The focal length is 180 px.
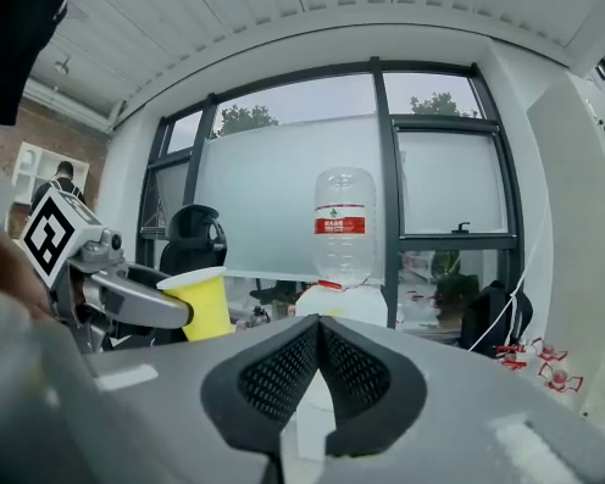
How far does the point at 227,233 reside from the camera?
4.713 ft

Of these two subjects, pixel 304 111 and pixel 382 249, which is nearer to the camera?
pixel 382 249

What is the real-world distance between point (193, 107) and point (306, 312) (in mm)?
2424

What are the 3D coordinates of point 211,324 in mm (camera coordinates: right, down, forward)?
(-93, 84, 173)

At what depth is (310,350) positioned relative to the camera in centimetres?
9.1

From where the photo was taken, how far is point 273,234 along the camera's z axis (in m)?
1.303

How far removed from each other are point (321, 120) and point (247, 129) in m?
0.674

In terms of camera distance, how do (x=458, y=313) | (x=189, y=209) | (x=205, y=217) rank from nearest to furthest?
(x=189, y=209) < (x=205, y=217) < (x=458, y=313)

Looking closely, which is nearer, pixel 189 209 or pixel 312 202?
pixel 189 209

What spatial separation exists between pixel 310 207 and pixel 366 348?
3.878ft

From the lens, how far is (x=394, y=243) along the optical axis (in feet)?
3.234

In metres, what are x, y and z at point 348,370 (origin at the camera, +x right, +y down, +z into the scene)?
(0.020, 0.058, 0.073)

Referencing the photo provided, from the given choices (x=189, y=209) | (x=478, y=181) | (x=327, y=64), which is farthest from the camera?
(x=327, y=64)

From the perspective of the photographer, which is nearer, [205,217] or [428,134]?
[205,217]

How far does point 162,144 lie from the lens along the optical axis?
6.085 feet

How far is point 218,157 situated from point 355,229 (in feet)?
4.850

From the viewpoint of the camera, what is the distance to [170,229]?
0.587m

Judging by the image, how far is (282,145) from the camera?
1.293 metres

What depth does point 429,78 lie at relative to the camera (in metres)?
0.953

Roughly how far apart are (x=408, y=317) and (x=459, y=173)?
1002 millimetres

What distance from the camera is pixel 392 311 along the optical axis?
0.971 metres

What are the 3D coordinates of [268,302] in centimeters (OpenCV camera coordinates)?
(-26.0, 46.9, 139.4)

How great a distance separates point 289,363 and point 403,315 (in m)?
1.252
